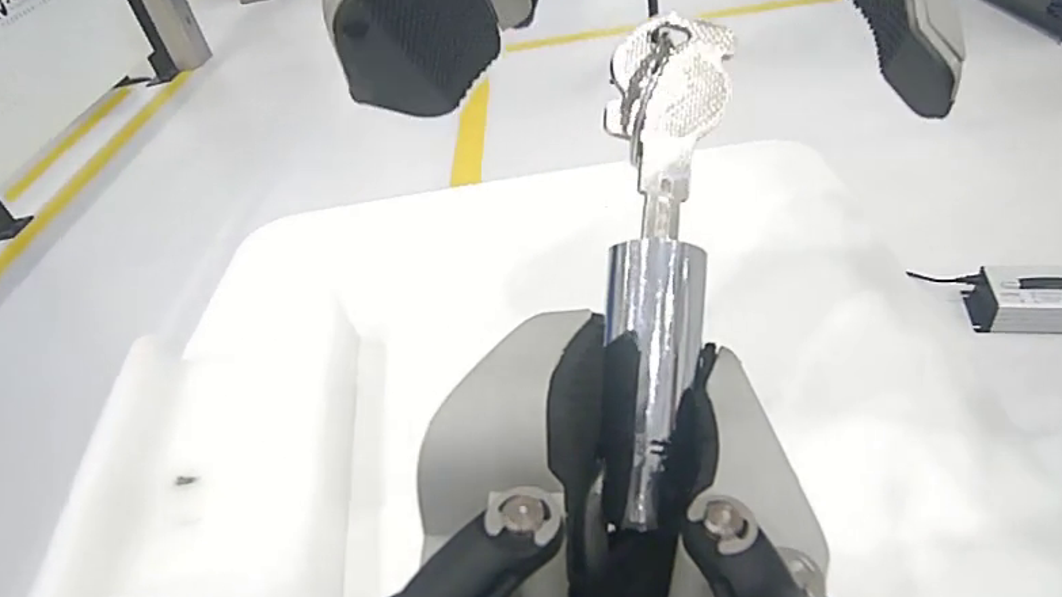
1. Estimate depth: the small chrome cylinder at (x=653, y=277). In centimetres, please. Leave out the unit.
11.5
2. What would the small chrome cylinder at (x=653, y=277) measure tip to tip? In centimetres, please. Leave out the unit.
5.0
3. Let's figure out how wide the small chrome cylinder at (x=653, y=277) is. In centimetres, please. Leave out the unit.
1.4
